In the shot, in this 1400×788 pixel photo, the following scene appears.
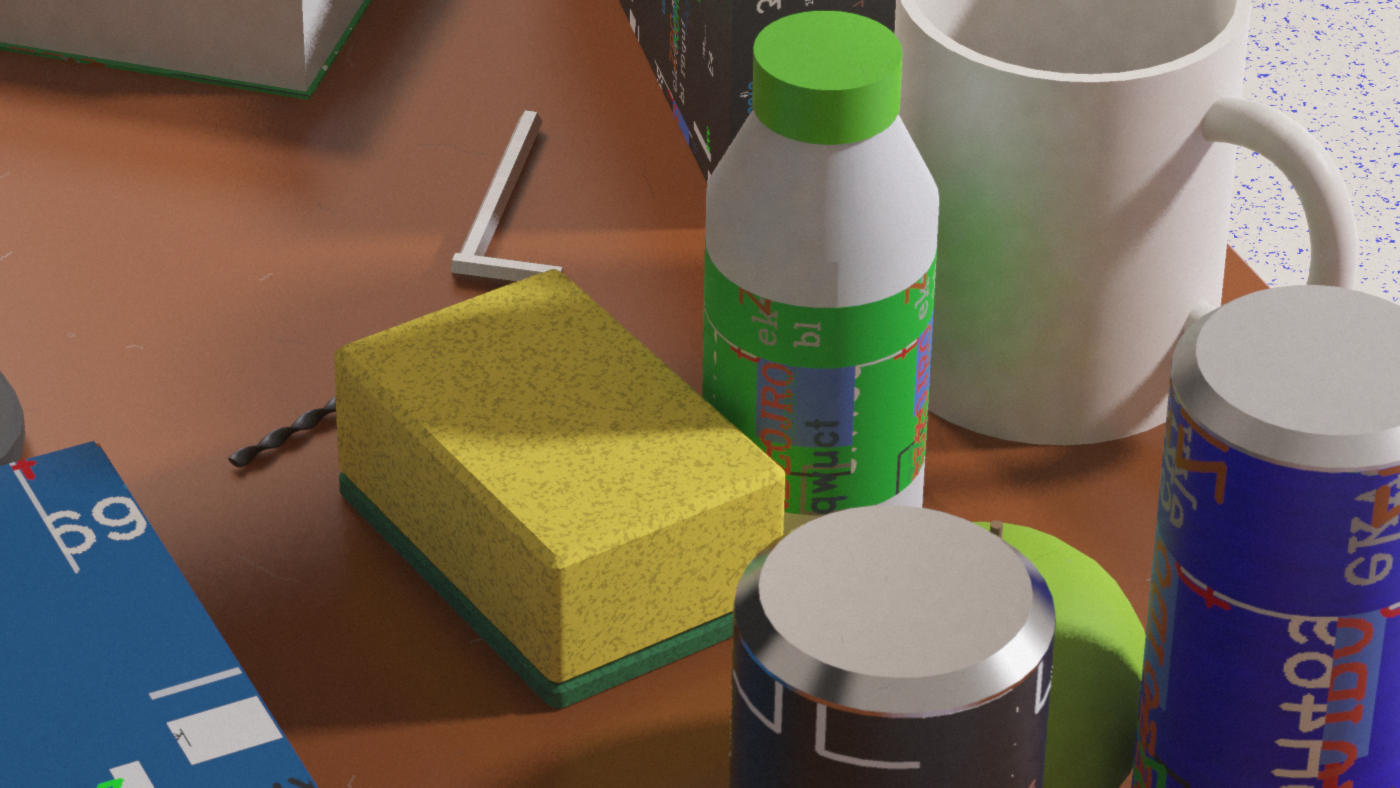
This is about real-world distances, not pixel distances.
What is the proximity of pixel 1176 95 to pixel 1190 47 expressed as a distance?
0.057 meters

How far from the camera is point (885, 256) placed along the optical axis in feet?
3.004

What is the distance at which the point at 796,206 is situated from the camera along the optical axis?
35.86 inches

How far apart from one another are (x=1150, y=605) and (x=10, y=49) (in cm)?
40.6

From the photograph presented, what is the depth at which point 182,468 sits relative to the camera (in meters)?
0.985

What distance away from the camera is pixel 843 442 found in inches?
37.01

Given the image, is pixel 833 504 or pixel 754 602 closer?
pixel 754 602

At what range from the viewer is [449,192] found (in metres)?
1.073

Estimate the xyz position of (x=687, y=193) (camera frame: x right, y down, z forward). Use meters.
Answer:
(-0.003, -0.048, 1.074)

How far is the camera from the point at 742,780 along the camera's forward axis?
29.67 inches

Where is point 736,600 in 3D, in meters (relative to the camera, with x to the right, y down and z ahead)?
(0.006, 0.034, 0.745)

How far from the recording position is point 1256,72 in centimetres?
243.1

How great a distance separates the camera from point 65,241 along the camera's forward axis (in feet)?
3.459

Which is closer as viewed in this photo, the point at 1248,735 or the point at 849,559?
the point at 849,559

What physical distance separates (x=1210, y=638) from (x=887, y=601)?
0.092 m

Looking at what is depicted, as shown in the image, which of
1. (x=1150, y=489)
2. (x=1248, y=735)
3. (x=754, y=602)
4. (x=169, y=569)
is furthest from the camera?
(x=1150, y=489)

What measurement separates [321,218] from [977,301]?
0.172 meters
